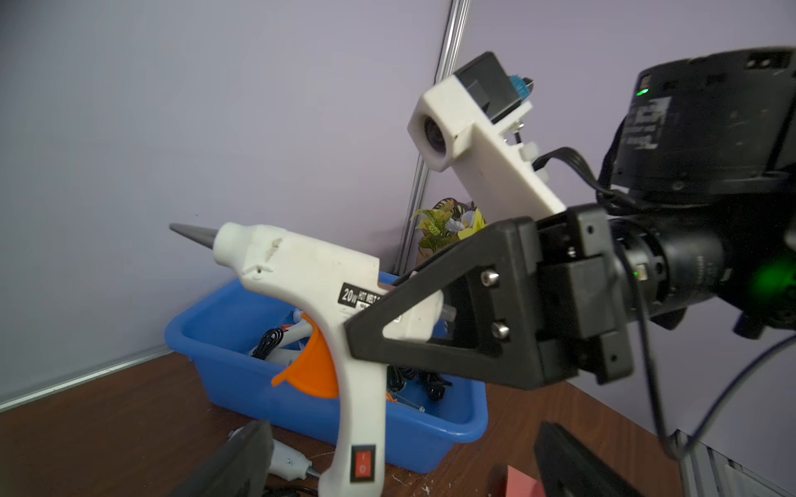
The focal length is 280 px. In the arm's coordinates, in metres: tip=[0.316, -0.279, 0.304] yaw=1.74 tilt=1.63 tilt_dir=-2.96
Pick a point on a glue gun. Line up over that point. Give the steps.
Glue gun: at (302, 266)
Going straight down, the gripper lands: below the image
Gap right in the image ~ -0.048 m
Gap up in the image ~ 0.045 m
Image right, in the arm's axes = (cos(yaw), sin(yaw)) = (cos(1.74), sin(1.74)) = (-0.168, 0.986)
Image up, in the arm's axes = (-sin(yaw), cos(yaw)) = (-0.986, -0.168)
Move = gap right * image right + gap up * image up = -0.048 * (-0.168, 0.986) + 0.045 * (-0.986, -0.168) = (-0.036, -0.055) m
New position = tip + move = (0.316, -0.279) + (-0.036, -0.055) = (0.280, -0.334) m
Length of the move = sqrt((-0.036)**2 + (-0.055)**2) = 0.066 m
Lined up before moving (within 0.02 m)? 0.066 >= 0.02, so no
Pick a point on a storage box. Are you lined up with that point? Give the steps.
Storage box: at (258, 396)
Going straight down, the gripper lands: below the image
Gap right in the image ~ -0.138 m
Gap up in the image ~ 0.192 m
Image right, in the arm's axes = (cos(yaw), sin(yaw)) = (cos(1.74), sin(1.74)) = (-0.168, 0.986)
Image up, in the arm's axes = (-sin(yaw), cos(yaw)) = (-0.986, -0.168)
Move = gap right * image right + gap up * image up = -0.138 * (-0.168, 0.986) + 0.192 * (-0.986, -0.168) = (-0.166, -0.168) m
New position = tip + move = (0.316, -0.279) + (-0.166, -0.168) = (0.150, -0.447) m
Length of the move = sqrt((-0.166)**2 + (-0.168)**2) = 0.236 m
Lined up (within 0.02 m)? 0.236 >= 0.02, so no
